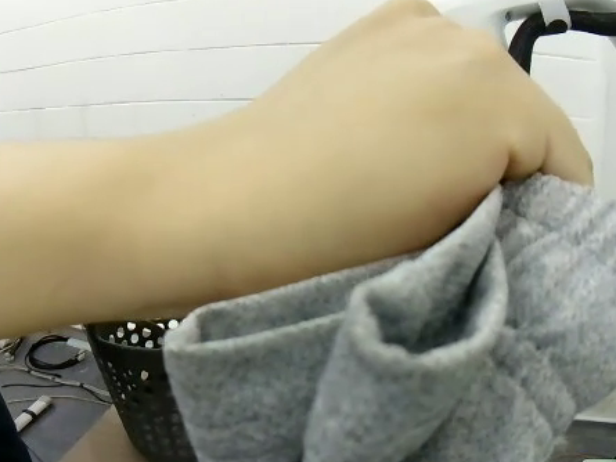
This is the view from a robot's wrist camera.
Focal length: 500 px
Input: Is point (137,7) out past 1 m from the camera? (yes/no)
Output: Yes.
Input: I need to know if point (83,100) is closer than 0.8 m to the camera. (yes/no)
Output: No.
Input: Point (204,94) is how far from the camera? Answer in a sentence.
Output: That's 1.83 m.
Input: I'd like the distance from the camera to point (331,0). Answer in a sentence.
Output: It's roughly 1.67 m from the lens.
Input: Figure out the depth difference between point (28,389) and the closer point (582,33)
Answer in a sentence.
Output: I'd say 0.42 m.
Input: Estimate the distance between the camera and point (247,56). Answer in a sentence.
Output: The depth is 1.77 m.
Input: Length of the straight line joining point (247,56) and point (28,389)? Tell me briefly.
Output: Just about 1.71 m.
